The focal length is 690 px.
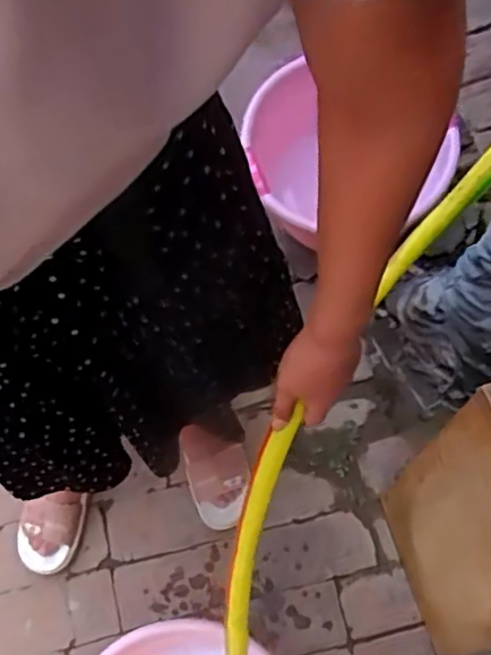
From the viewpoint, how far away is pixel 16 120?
0.909ft

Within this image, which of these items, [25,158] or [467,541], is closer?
[25,158]

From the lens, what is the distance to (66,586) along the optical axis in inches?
48.77

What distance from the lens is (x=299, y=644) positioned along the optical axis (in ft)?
3.79

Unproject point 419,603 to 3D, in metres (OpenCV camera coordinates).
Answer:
(0.310, 0.493, 1.146)

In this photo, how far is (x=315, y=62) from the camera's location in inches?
16.87

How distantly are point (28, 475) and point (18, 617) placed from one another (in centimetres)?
42.0

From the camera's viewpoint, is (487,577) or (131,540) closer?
(487,577)

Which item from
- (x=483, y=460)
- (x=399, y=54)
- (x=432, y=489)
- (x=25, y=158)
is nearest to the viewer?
(x=25, y=158)

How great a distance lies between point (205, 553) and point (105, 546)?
0.19 metres

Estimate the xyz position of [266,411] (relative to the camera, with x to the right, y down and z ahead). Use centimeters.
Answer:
(4.2, 16.9, 134.9)

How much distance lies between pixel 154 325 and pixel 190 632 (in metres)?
0.47

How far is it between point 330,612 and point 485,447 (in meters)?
0.51

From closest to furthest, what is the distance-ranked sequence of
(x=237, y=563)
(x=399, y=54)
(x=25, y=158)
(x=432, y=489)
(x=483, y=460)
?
(x=25, y=158) < (x=399, y=54) < (x=237, y=563) < (x=483, y=460) < (x=432, y=489)

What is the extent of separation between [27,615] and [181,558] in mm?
297

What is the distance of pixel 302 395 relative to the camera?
0.64m

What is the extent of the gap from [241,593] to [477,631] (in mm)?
461

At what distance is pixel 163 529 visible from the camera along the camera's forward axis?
4.133 ft

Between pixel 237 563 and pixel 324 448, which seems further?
pixel 324 448

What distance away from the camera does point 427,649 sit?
1.13m

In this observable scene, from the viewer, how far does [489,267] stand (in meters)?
1.07

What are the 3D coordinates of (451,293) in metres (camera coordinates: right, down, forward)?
(0.349, -0.052, 1.167)

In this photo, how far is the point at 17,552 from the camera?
4.152 feet
